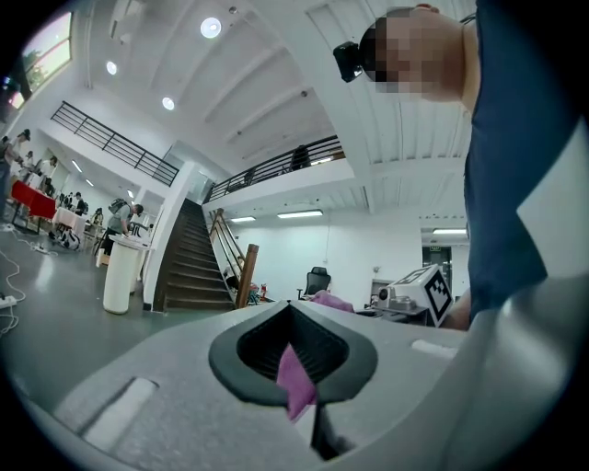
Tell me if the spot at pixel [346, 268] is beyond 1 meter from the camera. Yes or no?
yes
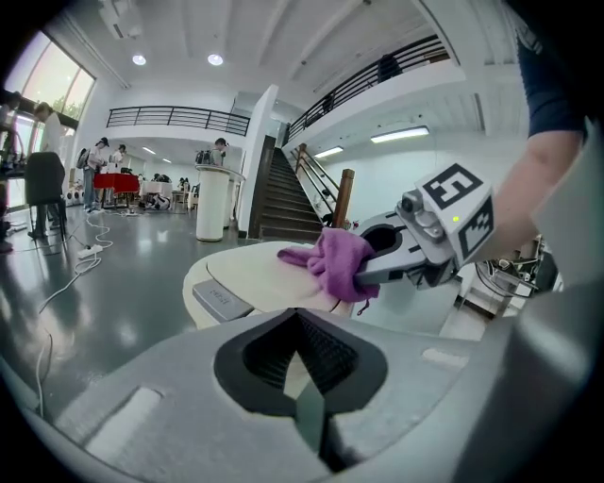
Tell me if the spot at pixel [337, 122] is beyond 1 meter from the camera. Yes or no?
yes
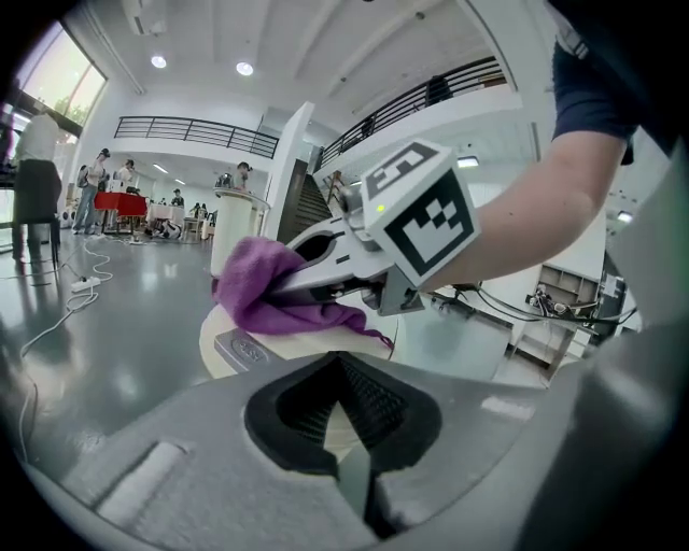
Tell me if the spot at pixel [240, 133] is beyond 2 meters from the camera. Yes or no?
yes
